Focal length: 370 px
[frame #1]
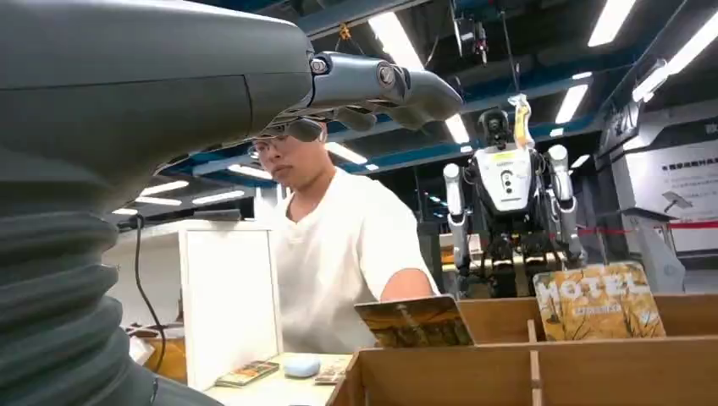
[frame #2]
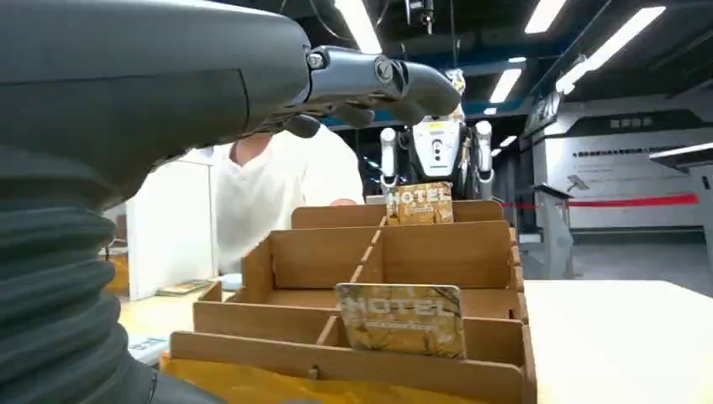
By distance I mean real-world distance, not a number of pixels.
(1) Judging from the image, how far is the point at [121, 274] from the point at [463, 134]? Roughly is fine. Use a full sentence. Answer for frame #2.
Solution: Between the point at [121, 274] and the point at [463, 134], the distance is 1.9m.
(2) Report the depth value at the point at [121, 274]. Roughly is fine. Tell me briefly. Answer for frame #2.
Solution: From the lens, the point at [121, 274] is about 0.6m away.
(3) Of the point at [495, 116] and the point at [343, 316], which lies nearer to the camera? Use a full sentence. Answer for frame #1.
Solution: Weighing the point at [495, 116] against the point at [343, 316] for camera distance, the nearer is the point at [343, 316].
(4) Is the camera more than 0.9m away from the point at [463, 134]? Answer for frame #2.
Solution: yes
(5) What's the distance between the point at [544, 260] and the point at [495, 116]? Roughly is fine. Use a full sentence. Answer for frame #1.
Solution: Going straight from the point at [544, 260] to the point at [495, 116] covers 0.9m.
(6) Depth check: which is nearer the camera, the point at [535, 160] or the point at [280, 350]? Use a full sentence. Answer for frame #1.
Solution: Measured from the camera, the closer of the point at [535, 160] and the point at [280, 350] is the point at [280, 350].
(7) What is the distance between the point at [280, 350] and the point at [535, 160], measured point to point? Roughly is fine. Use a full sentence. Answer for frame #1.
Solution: As the crow flies, the point at [280, 350] to the point at [535, 160] is 1.7m.
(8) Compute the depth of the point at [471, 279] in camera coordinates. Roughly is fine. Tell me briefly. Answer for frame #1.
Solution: The camera depth at the point at [471, 279] is 2.1m.
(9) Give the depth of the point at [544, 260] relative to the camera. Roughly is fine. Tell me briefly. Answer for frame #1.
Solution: Measured from the camera, the point at [544, 260] is 2.0m away.
